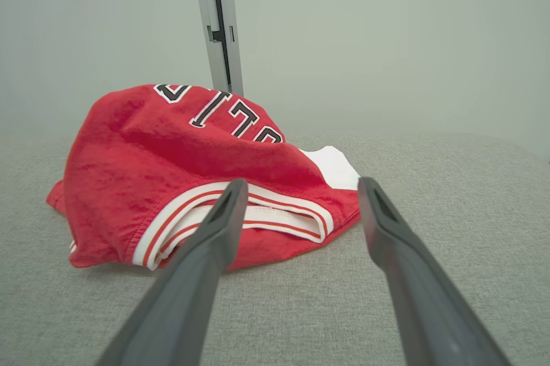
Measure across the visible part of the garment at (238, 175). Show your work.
Physical size ≈ 27.5 cm
Endpoints: (63, 177), (358, 175)
Size in pixels = √((358 - 63)² + (177 - 175)²) = 295 px
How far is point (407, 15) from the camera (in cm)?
63.3
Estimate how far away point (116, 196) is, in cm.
20.3
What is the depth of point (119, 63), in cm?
71.3
